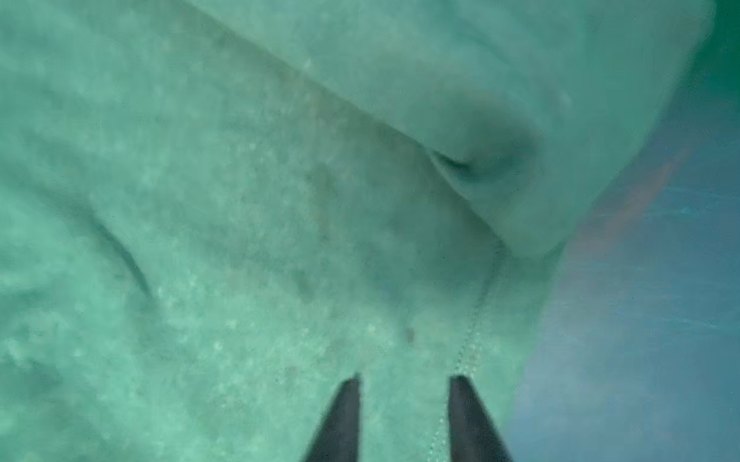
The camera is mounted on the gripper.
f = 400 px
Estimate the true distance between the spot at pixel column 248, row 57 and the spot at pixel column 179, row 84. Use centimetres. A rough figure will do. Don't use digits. two centimetres
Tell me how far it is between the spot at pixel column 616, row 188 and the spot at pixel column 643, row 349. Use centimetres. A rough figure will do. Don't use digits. six centimetres
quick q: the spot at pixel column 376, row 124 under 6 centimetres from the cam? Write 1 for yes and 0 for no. 0
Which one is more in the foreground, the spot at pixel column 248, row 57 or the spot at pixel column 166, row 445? the spot at pixel column 248, row 57
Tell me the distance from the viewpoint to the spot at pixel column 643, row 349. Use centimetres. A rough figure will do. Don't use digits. fifteen centimetres
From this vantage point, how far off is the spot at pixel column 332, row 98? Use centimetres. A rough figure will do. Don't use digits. twelve centimetres
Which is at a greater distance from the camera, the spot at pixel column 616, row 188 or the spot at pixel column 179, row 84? the spot at pixel column 616, row 188
